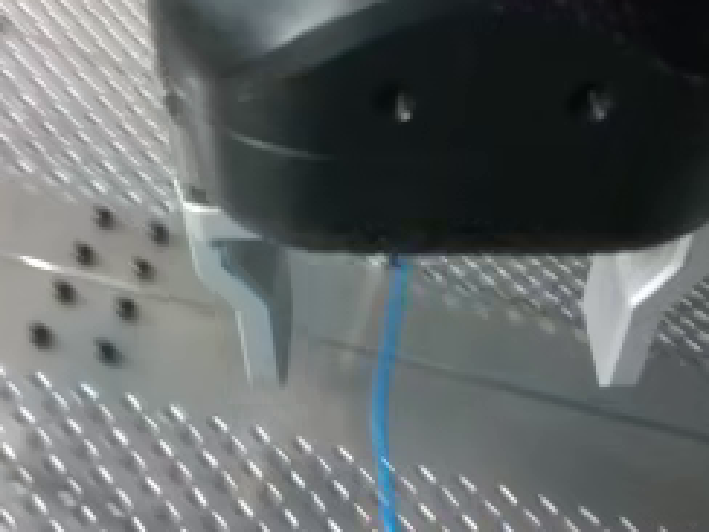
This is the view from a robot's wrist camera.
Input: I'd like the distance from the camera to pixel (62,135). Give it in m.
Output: around 0.533m
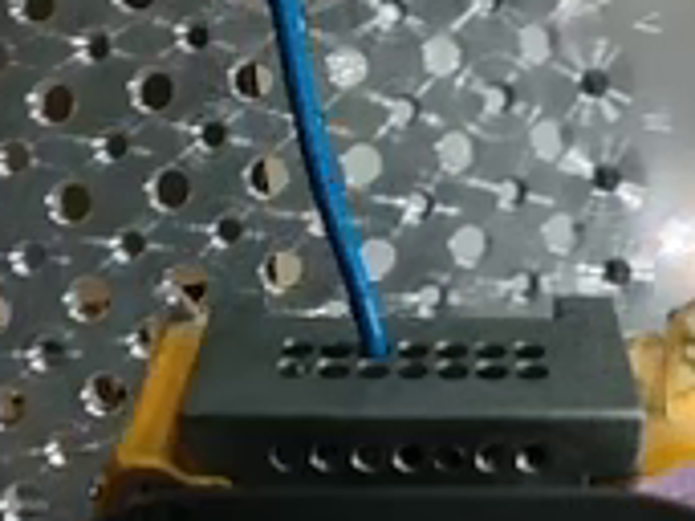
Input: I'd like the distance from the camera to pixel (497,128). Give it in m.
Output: around 0.256m
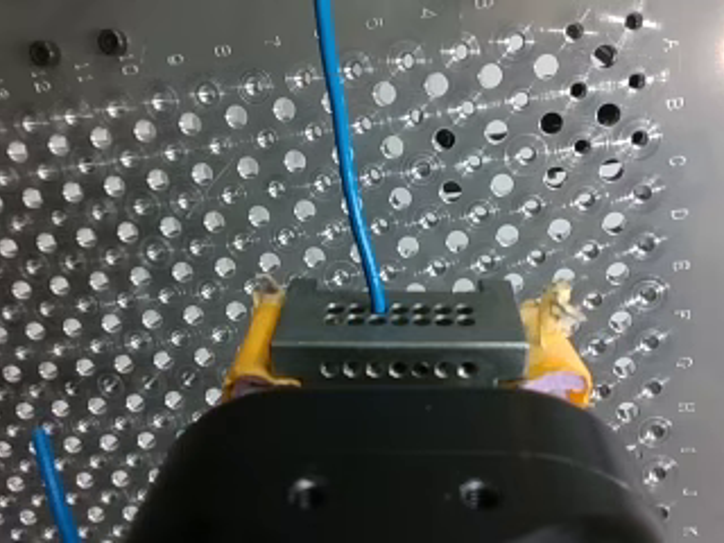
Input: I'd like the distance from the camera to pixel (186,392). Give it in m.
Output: around 0.319m
